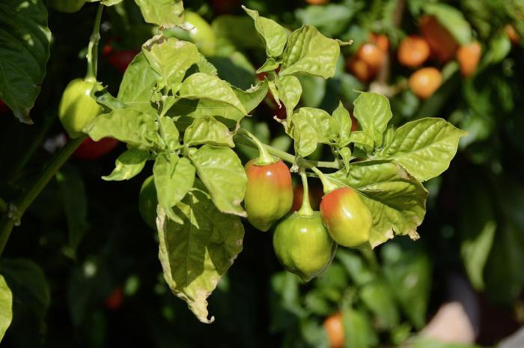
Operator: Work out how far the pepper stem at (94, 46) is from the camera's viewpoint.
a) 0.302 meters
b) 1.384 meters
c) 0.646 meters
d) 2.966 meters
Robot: c)
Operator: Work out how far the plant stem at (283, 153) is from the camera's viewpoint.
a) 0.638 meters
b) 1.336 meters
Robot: a)
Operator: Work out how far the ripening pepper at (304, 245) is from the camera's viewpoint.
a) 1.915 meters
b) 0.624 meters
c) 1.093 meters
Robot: b)
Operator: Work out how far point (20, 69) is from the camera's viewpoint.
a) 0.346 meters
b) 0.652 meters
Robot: b)
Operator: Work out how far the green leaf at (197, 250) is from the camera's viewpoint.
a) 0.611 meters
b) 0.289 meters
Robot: a)
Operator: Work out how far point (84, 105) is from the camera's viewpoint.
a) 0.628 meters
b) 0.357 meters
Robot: a)
